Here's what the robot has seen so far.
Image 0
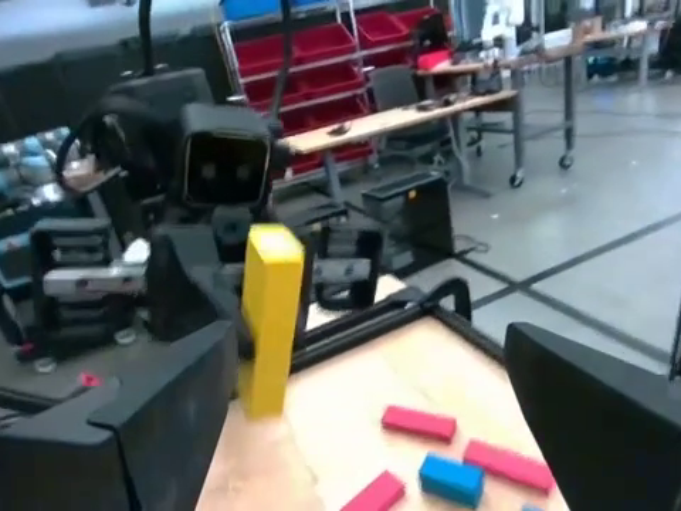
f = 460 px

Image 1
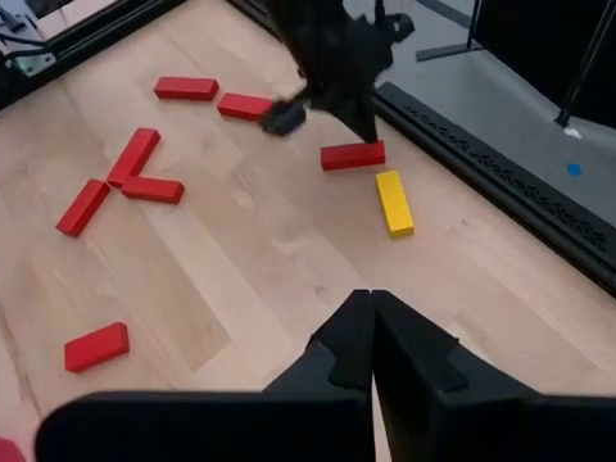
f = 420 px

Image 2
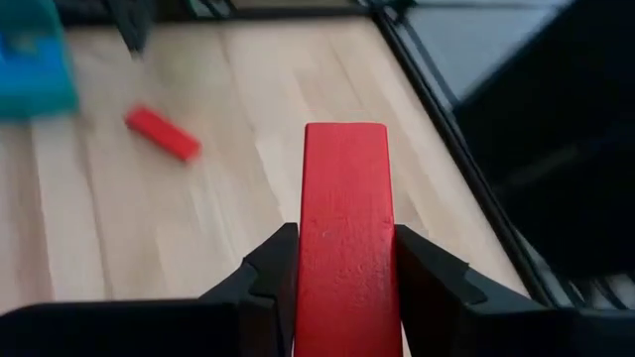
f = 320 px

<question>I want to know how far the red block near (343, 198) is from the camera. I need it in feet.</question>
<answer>Approximately 0.3 feet</answer>
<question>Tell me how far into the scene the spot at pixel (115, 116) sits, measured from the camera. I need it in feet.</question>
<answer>Approximately 1.3 feet</answer>
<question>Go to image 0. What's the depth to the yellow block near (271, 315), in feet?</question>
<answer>Approximately 0.5 feet</answer>
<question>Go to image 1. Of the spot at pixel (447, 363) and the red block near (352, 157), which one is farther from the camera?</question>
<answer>The red block near (352, 157)</answer>
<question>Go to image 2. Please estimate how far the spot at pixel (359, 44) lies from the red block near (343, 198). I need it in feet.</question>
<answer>Approximately 1.8 feet</answer>
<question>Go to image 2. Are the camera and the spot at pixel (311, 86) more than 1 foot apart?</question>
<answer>Yes</answer>
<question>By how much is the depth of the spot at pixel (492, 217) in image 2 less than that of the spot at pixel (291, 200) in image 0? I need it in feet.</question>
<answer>13.0 feet</answer>
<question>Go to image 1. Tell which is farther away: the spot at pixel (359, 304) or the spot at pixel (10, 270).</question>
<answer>The spot at pixel (10, 270)</answer>
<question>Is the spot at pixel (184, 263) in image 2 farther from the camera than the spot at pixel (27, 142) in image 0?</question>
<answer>No</answer>
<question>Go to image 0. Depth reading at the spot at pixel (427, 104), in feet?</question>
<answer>Approximately 12.1 feet</answer>
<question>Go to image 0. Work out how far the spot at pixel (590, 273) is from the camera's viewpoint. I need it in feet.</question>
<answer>Approximately 8.1 feet</answer>
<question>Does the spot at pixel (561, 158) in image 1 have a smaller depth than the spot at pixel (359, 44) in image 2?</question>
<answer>No</answer>
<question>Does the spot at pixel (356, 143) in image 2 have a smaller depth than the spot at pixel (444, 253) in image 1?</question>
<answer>Yes</answer>
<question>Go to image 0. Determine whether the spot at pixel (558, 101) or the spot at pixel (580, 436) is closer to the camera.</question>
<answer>The spot at pixel (580, 436)</answer>
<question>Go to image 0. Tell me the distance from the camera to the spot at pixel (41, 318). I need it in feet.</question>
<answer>Approximately 0.7 feet</answer>
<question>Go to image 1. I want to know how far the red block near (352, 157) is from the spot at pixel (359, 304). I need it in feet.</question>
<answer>Approximately 1.4 feet</answer>
